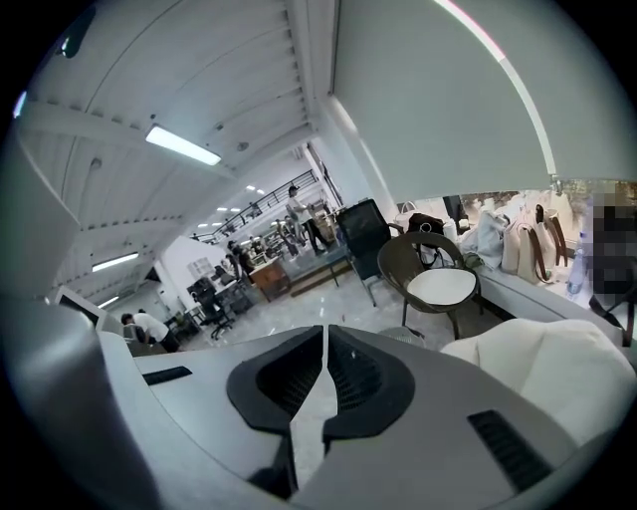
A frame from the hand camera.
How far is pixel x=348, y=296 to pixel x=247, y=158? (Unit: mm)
About 3170 mm apart.
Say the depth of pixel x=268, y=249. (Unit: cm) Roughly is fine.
Somewhere near 385 cm.
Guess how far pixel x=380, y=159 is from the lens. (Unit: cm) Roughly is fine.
Approximately 154 cm.
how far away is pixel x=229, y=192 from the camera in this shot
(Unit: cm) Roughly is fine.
Depth: 271 cm.
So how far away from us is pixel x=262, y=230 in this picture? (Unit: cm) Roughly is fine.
About 395 cm.
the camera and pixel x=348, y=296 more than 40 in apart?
yes
